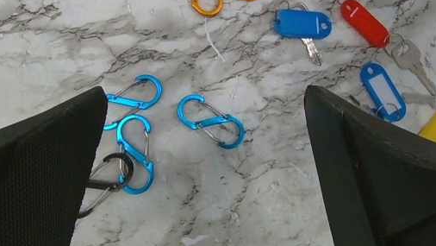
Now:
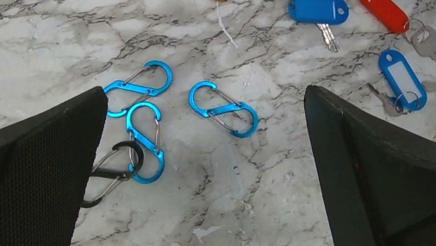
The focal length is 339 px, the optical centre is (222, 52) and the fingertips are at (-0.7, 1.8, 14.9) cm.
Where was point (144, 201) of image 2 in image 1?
[134, 211]
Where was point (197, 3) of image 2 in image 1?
[186, 18]
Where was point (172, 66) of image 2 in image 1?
[162, 80]
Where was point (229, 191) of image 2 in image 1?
[216, 200]
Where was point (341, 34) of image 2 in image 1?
[324, 48]
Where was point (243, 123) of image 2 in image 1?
[230, 134]
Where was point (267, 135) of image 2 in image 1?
[253, 146]
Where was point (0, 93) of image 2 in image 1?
out of view
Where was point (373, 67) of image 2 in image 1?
[355, 80]
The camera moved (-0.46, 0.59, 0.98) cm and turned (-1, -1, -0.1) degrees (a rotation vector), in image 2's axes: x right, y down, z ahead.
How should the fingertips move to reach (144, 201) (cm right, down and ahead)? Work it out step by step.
Match in image 1: (134, 211)
Lens distortion: small
Corrected for the turn = (134, 211) rotated by (1, 1, 0.1) degrees = (141, 203)
Parallax in x = 141 − 144 = -3 px, too small to triangulate
Estimated depth ≈ 21.4 cm
Right of the camera = (x − centre x) × depth ÷ focal length = (144 − 222) × 21.4 ÷ 339 = -4.9 cm
Down from the camera = (y − centre y) × depth ÷ focal length = (201 − 52) × 21.4 ÷ 339 = 9.4 cm
Offset = (right, down, depth) − fingertips = (-4.9, 9.4, 21.4) − (-0.7, 1.8, 14.9) = (-4.2, 7.6, 6.5) cm
Between the fingers? no
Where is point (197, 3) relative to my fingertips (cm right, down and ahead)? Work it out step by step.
Match in image 1: (186, 18)
Lens distortion: small
Corrected for the turn = (186, 18) rotated by (1, 1, 0.1) degrees = (192, 12)
Parallax in y = 12 − 3 = 9 px, too small to triangulate
Estimated depth ≈ 24.7 cm
Right of the camera = (x − centre x) × depth ÷ focal length = (197 − 222) × 24.7 ÷ 339 = -1.8 cm
Down from the camera = (y − centre y) × depth ÷ focal length = (3 − 52) × 24.7 ÷ 339 = -3.6 cm
Offset = (right, down, depth) − fingertips = (-1.8, -3.6, 24.7) − (-0.7, 1.8, 14.9) = (-1.1, -5.4, 9.8) cm
Between the fingers? no
